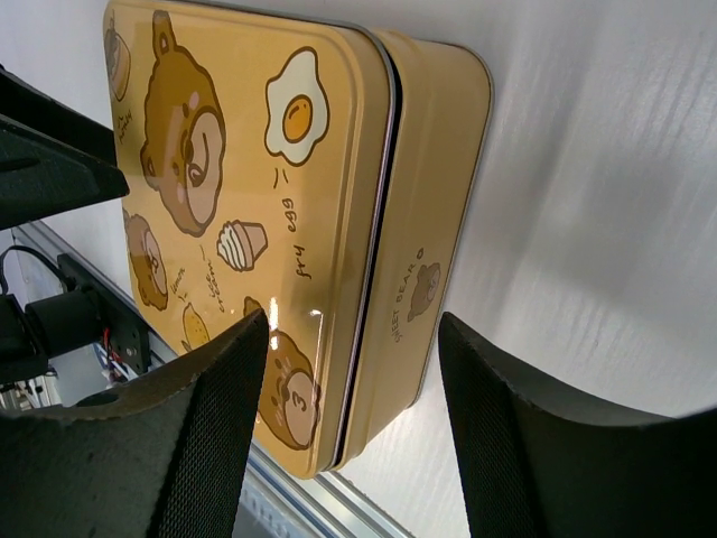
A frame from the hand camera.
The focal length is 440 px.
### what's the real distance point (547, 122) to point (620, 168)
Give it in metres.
~0.028 m

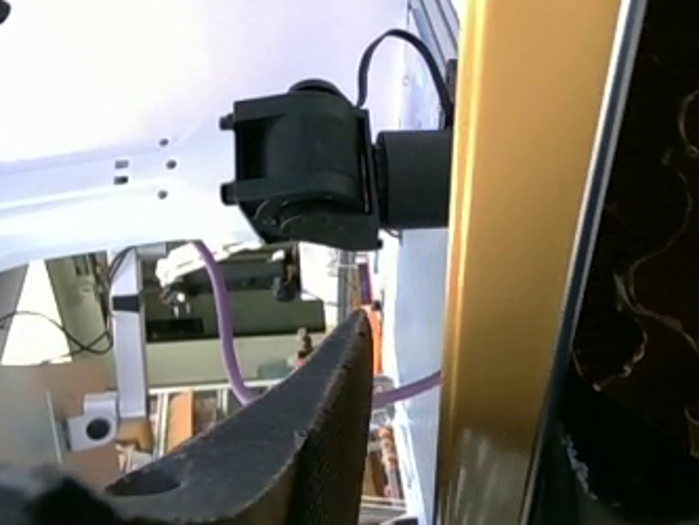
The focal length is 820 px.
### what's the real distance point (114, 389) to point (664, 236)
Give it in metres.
~0.896 m

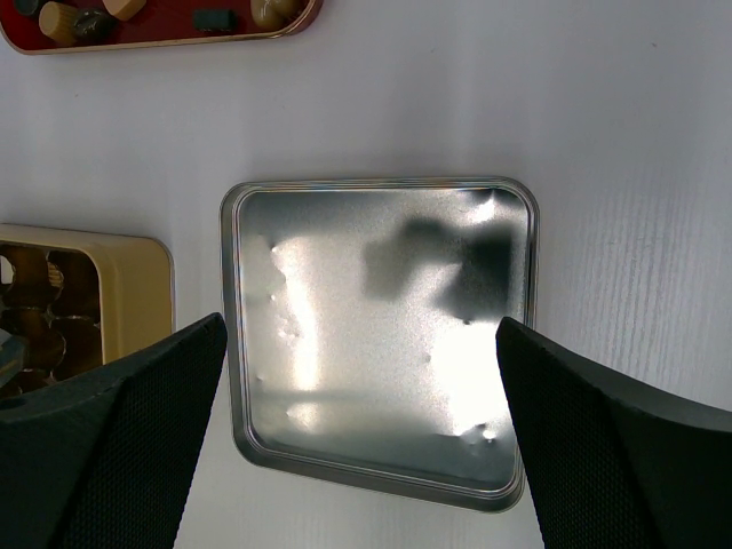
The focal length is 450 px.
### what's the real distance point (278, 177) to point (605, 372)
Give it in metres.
~0.220 m

